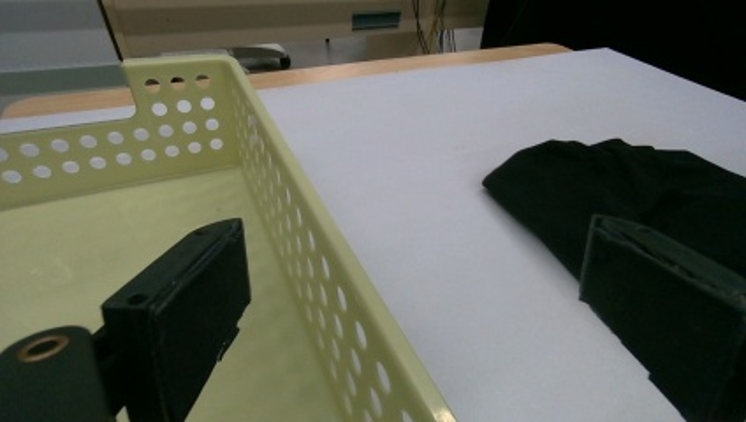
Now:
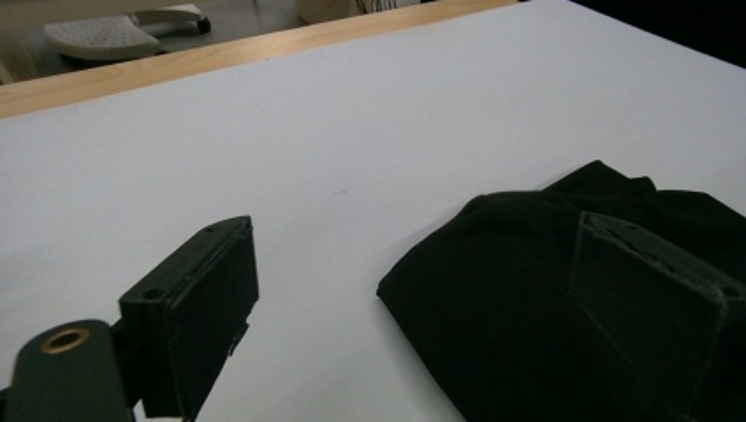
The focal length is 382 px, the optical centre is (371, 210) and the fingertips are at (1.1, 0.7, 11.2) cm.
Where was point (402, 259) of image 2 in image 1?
[498, 166]
